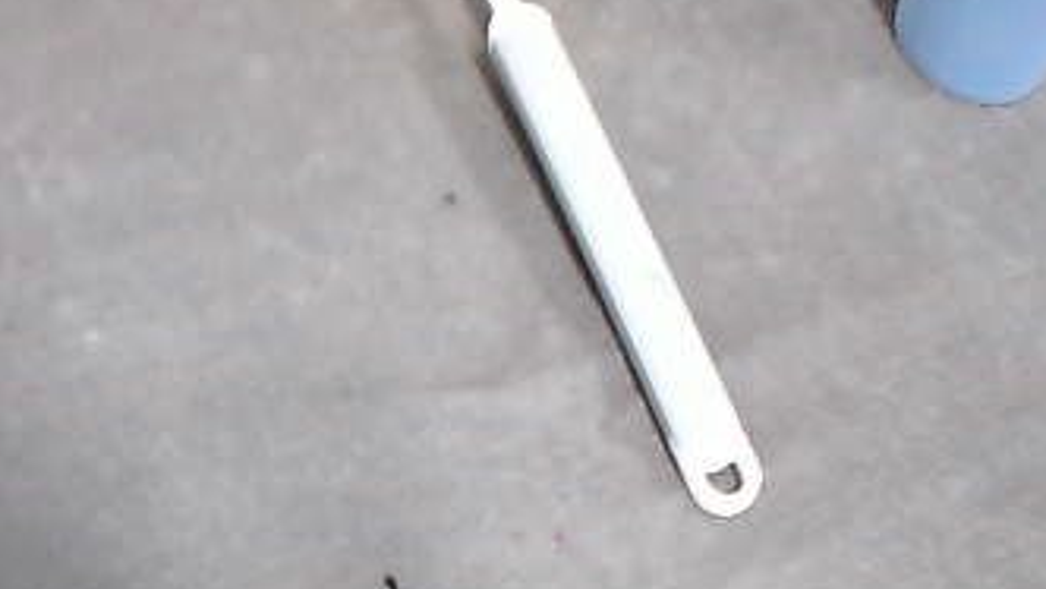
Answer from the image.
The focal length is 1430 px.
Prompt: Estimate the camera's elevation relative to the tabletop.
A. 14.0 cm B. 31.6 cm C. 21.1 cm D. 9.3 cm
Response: B.

